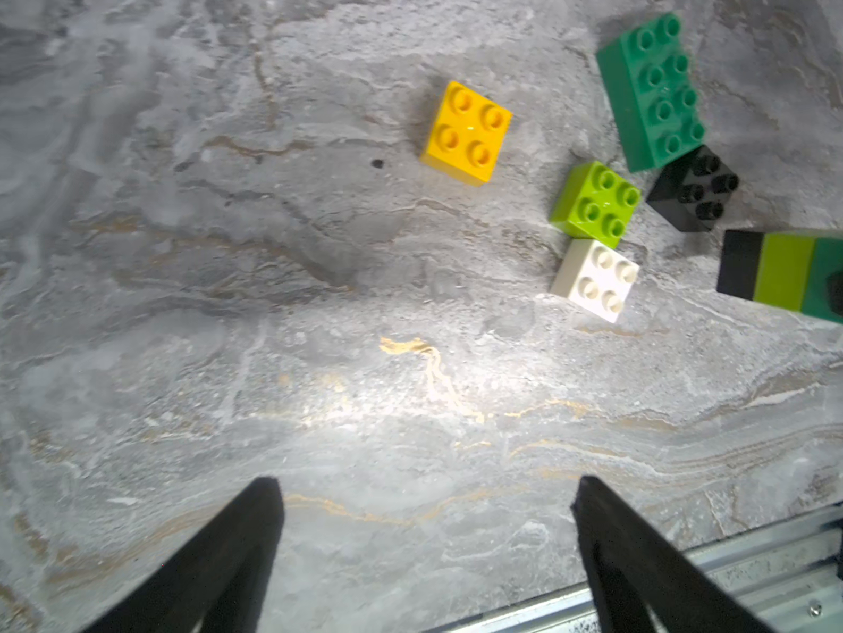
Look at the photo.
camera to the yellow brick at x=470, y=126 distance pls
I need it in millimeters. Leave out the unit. 160
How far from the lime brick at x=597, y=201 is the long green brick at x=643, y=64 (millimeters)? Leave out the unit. 65
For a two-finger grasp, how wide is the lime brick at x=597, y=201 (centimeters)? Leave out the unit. 3.6
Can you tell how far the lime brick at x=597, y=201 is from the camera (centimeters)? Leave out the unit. 17.9
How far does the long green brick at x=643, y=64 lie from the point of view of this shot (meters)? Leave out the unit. 0.175
